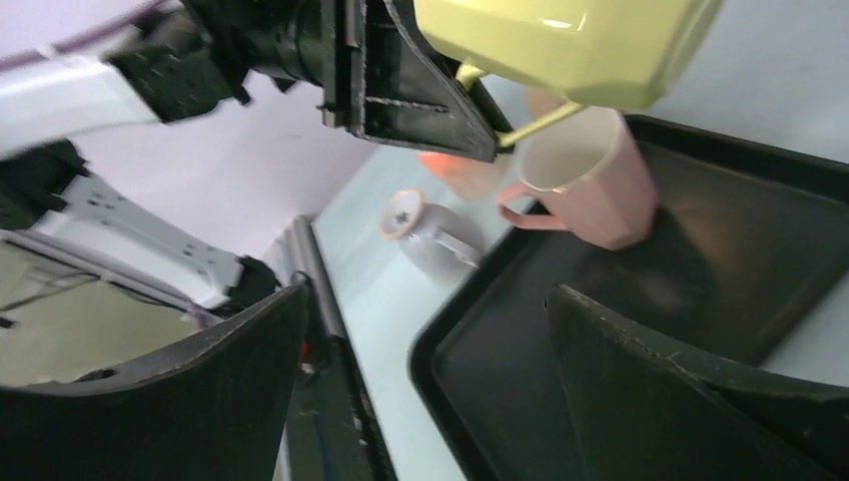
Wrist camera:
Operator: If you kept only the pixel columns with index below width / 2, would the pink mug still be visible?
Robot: no
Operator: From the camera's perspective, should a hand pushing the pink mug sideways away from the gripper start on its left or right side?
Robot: left
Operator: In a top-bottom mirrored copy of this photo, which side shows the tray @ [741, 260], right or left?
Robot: right
